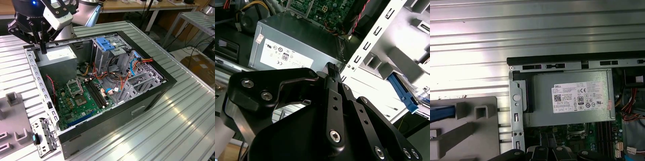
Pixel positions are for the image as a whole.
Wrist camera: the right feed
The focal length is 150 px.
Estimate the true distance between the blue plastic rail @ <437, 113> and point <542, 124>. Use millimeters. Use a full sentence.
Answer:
A string stretched from the blue plastic rail @ <437, 113> to point <542, 124> would measure 203 mm.
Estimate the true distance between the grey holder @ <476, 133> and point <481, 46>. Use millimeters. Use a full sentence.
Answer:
A string stretched from the grey holder @ <476, 133> to point <481, 46> would measure 222 mm.
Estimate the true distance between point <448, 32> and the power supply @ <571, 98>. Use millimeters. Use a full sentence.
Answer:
A string stretched from point <448, 32> to the power supply @ <571, 98> would measure 360 mm.
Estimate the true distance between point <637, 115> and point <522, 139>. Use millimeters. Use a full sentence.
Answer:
A string stretched from point <637, 115> to point <522, 139> would measure 286 mm.
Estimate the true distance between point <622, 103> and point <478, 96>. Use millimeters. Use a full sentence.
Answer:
A string stretched from point <622, 103> to point <478, 96> would measure 356 mm.
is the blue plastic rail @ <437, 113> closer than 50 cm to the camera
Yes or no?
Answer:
Yes.
